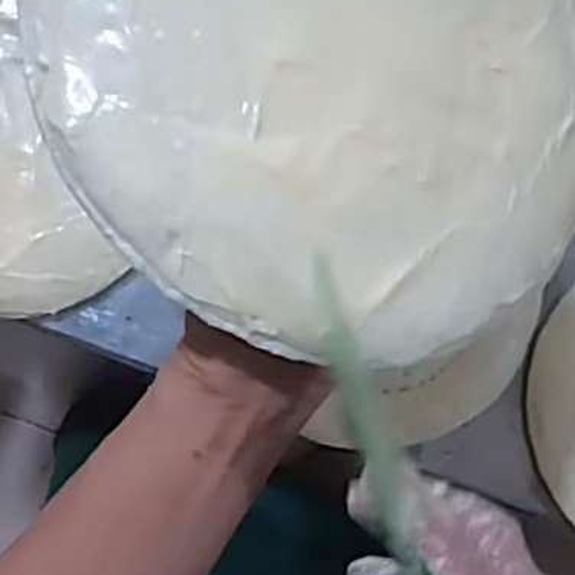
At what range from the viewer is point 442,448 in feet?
1.736

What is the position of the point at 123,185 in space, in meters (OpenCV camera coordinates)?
(-0.046, -0.028, 0.243)

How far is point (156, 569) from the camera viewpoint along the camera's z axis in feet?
0.960

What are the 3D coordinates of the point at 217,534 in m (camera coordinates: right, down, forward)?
(-0.024, 0.084, 0.298)

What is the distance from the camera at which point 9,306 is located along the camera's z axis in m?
0.503

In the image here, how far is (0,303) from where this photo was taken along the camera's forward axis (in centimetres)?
50.2

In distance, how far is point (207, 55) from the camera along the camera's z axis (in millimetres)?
247

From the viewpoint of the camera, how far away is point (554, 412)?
1.723ft

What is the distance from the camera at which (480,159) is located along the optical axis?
0.278 m

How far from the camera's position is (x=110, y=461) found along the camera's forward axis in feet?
0.945

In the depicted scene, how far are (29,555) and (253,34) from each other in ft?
0.607

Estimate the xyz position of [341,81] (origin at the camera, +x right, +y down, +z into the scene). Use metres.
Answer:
(0.016, -0.060, 0.256)

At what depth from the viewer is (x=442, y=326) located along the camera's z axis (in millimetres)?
274
